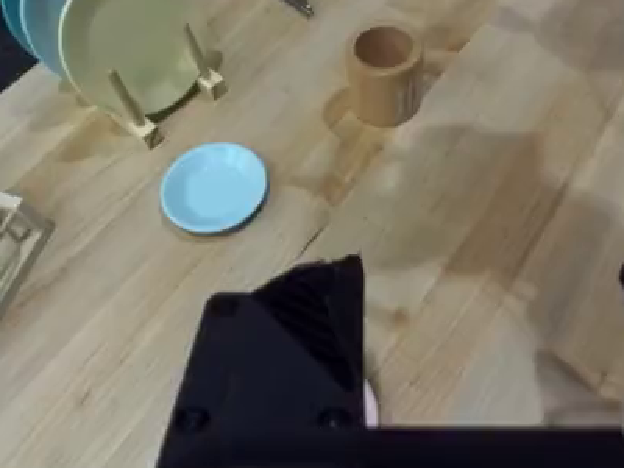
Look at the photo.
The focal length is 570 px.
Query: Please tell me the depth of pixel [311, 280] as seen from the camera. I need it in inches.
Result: The camera is 6.2 in from pixel [311, 280].
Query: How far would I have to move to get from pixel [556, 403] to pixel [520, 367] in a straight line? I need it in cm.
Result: About 2.9 cm.
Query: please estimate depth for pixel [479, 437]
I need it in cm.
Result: Close to 9.2 cm.
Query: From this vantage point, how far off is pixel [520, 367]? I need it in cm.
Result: Roughly 34.8 cm.
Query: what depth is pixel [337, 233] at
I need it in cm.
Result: 41.1 cm or so.
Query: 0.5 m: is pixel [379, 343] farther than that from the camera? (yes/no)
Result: No.
